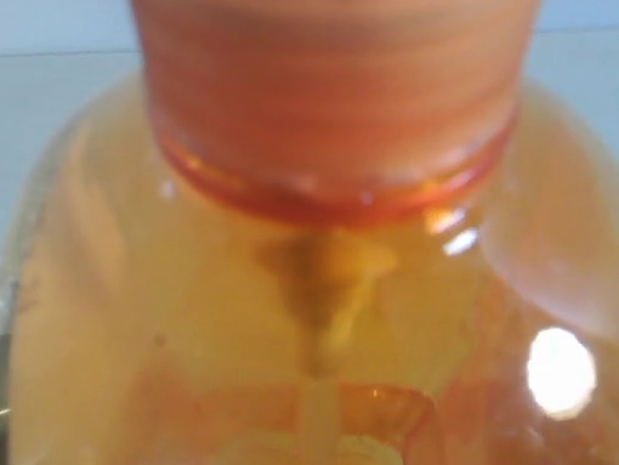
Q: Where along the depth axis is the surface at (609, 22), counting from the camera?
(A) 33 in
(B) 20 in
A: (B)
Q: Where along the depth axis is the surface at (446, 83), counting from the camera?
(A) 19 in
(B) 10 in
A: (A)
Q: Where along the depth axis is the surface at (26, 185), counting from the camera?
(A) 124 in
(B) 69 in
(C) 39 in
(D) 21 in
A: (D)
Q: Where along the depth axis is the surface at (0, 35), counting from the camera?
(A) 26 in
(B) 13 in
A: (A)
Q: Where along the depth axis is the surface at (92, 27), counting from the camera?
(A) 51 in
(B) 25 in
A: (B)
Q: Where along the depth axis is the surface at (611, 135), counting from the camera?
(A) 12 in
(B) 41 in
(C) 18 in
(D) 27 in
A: (C)
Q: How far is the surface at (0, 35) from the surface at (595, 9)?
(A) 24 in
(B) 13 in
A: (A)
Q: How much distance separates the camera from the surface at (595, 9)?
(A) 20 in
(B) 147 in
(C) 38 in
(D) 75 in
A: (A)
